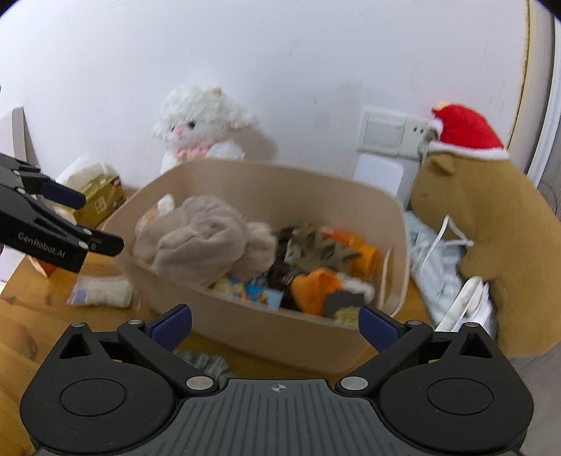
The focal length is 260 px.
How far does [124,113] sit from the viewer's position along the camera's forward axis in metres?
0.41

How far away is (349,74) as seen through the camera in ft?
1.23

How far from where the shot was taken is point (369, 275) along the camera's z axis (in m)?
0.30

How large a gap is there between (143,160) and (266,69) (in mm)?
311

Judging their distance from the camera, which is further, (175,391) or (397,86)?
(397,86)

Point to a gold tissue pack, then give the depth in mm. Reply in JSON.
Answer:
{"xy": [100, 203], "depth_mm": 424}

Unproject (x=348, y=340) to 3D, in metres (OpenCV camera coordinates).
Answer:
(0.049, 0.066, 0.172)

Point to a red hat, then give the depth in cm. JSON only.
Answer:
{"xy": [469, 128], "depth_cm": 31.6}

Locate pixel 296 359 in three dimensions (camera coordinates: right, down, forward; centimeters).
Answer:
(1.6, 10.5, 22.6)

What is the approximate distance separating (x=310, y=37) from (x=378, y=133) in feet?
0.72

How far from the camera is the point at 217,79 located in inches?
15.06

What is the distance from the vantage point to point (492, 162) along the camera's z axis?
301 millimetres

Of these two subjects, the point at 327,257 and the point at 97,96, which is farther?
the point at 97,96

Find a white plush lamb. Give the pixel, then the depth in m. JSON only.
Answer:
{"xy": [200, 126], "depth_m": 0.340}

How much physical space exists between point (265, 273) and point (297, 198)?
0.12 m

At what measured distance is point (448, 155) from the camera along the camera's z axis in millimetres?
351

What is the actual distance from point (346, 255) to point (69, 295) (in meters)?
0.40

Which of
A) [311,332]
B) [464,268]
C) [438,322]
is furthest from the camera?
[464,268]

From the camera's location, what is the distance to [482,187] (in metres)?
0.31

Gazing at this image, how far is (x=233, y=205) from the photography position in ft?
1.25
